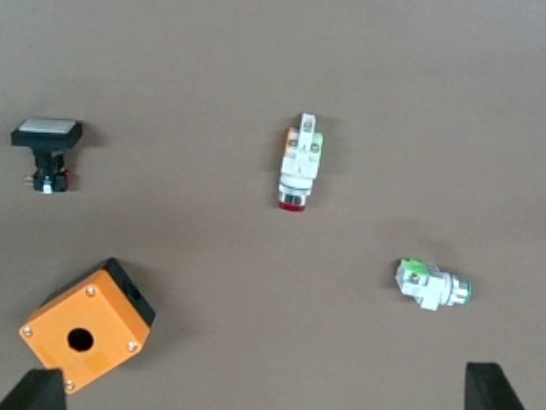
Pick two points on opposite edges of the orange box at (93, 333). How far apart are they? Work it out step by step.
Real span ≈ 7.5 cm
Opposite edges: (65, 291), (116, 367)
Span in pixels = sqrt((116 - 65)^2 + (367 - 291)^2) = 92 px
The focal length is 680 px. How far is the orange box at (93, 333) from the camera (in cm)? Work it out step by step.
Distance = focal length * real span / span in pixels = 680 * 7.5 / 92 = 55.4 cm
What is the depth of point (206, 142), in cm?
59.5
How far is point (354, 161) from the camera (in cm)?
60.2
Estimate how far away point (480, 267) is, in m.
0.623
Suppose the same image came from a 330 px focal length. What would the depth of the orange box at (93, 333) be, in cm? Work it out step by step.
Distance = focal length * real span / span in pixels = 330 * 7.5 / 92 = 26.9 cm
